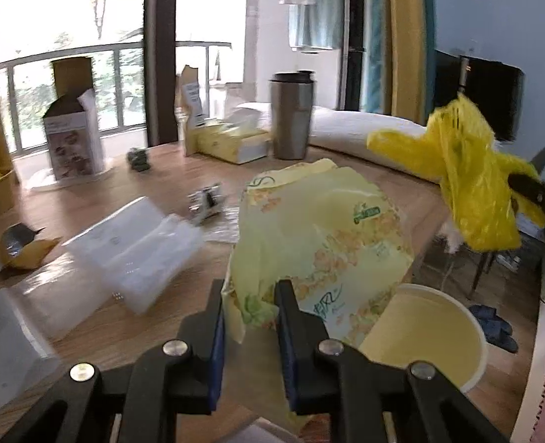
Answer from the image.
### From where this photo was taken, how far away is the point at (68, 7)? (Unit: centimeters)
Looks like 129 cm.

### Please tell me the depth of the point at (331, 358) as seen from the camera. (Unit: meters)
0.07 m or so.

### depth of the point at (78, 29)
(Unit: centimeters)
Its depth is about 142 cm.

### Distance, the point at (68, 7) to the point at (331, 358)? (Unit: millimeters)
Around 2289 mm.

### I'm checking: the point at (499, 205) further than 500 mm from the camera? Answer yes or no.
No.

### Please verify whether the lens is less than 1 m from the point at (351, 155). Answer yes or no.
Yes.

